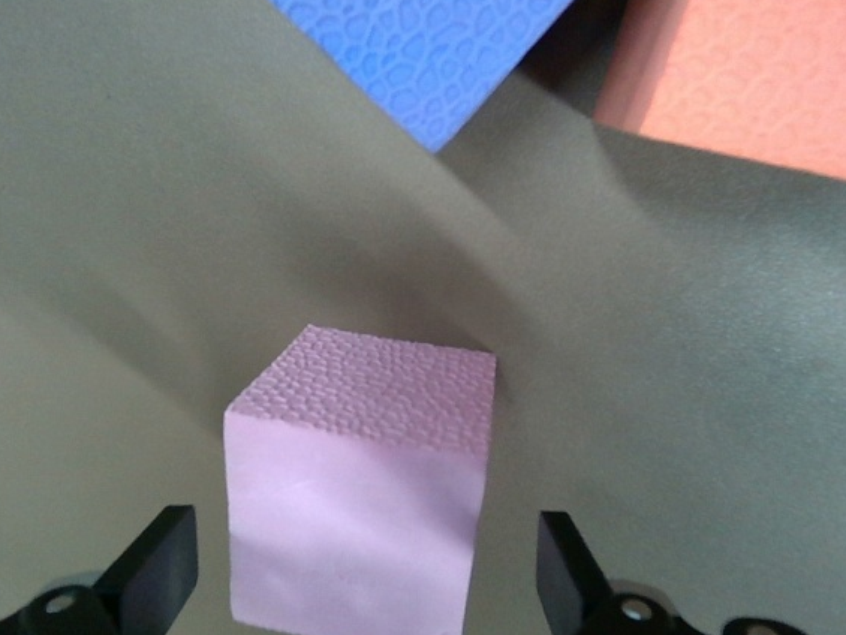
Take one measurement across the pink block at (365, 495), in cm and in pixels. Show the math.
True size ≈ 5.8 cm
Edges: (228, 475), (478, 512)
Size in pixels = √((478 - 228)² + (512 - 475)²) = 253 px
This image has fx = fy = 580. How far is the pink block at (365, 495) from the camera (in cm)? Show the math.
Distance from the camera = focal length × true size / size in pixels = 580 × 5.8 / 253 = 13.3 cm
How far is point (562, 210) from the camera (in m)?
0.16
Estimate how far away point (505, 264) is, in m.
0.17
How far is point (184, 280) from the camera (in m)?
0.18
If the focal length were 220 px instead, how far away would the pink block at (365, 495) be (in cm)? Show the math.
Distance from the camera = focal length × true size / size in pixels = 220 × 5.8 / 253 = 5.0 cm
